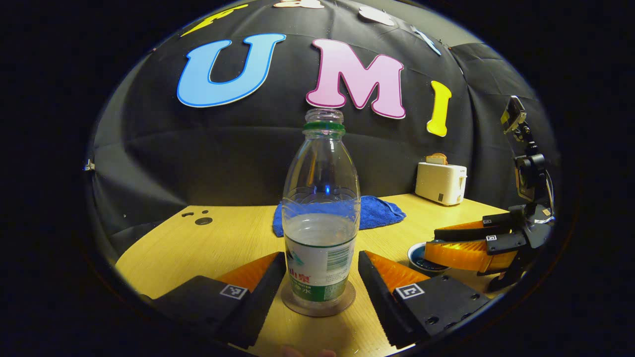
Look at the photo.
Q1. I'm trying to figure out if pixel (368,260) or pixel (395,189) is closer to the camera. Which?
A1. pixel (368,260)

Q2. Of pixel (243,89) and pixel (267,168), which lies nearer to the camera?
A2. pixel (243,89)

Q3. For this photo, is pixel (358,138) or pixel (404,276) closer to the camera?
A3. pixel (404,276)

Q4. Tell me the distance from the viewpoint to pixel (198,252). [millimeters]
A4. 221 millimetres

